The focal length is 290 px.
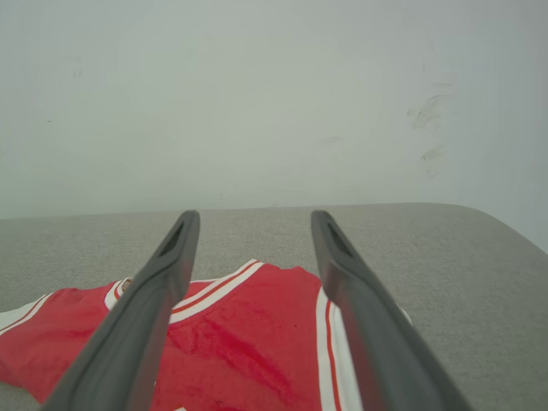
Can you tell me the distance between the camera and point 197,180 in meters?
0.665

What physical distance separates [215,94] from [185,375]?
21.07 inches

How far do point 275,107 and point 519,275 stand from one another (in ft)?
1.565

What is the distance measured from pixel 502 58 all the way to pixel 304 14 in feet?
1.279

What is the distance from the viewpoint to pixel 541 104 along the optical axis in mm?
586

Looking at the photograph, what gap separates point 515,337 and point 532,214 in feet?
2.048

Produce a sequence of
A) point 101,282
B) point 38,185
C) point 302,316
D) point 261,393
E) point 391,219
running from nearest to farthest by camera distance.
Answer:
point 261,393 → point 302,316 → point 101,282 → point 391,219 → point 38,185

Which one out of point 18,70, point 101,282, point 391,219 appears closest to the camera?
point 101,282

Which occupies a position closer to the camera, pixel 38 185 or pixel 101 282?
pixel 101 282

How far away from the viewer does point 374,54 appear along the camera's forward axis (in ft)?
1.803

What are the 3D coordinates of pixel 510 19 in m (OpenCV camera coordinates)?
(0.436, -0.343, 0.521)

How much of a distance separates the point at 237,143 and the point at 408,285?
452 millimetres

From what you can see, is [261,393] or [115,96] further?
[115,96]

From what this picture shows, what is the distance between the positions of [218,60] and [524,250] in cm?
57.9

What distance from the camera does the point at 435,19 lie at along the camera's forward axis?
20.63 inches

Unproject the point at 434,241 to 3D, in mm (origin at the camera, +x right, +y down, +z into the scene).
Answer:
(203, 45, 371)

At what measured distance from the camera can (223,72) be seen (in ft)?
1.850

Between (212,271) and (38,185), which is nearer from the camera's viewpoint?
(212,271)

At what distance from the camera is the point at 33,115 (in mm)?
601

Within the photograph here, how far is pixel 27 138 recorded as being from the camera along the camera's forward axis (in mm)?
624

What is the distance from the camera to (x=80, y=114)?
0.600 m

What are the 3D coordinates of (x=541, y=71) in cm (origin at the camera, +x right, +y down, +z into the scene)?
(52.6, -26.2, 55.9)

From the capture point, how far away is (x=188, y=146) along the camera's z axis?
24.74 inches
